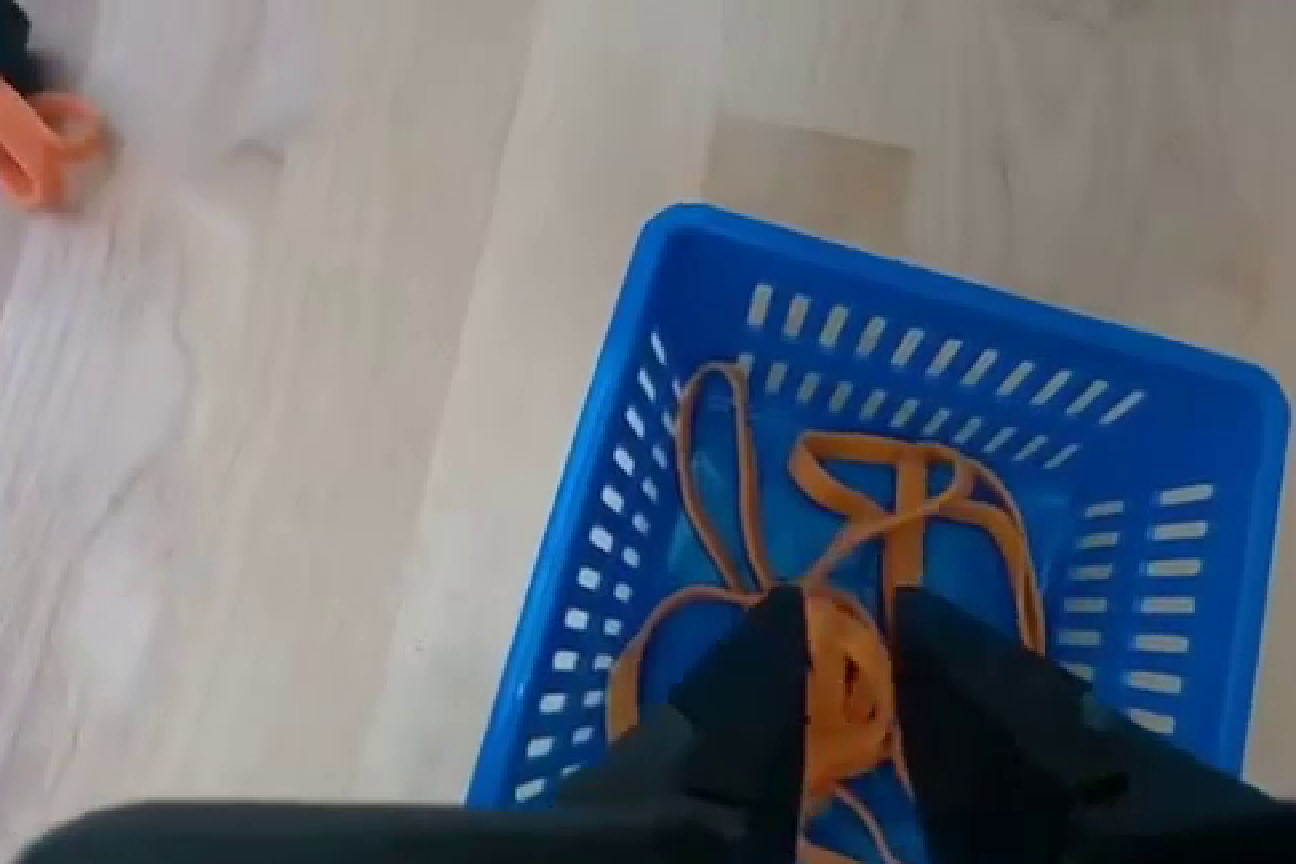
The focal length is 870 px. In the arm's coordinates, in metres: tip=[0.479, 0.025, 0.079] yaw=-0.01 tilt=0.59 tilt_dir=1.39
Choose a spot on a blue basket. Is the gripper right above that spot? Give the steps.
Blue basket: pixel (1126, 425)
Where the gripper would land: (780, 662)
Offset right in the picture ≈ 0.063 m
Offset up in the picture ≈ 0.044 m
Picture right, in the arm's axes = (cos(yaw), sin(yaw)) = (cos(-0.01), sin(-0.01)) = (1.000, -0.010)
Picture up, in the arm's axes = (-sin(yaw), cos(yaw)) = (0.010, 1.000)
Move = offset right × picture right + offset up × picture up = 0.063 × (1.000, -0.010) + 0.044 × (0.010, 1.000) = (0.063, 0.043) m
New position = tip + move = (0.479, 0.025) + (0.063, 0.043) = (0.542, 0.068) m
Length of the move = √(0.063² + 0.043²) = 0.076 m
Lined up (within 0.02 m)? 0.076 ≥ 0.02, so no
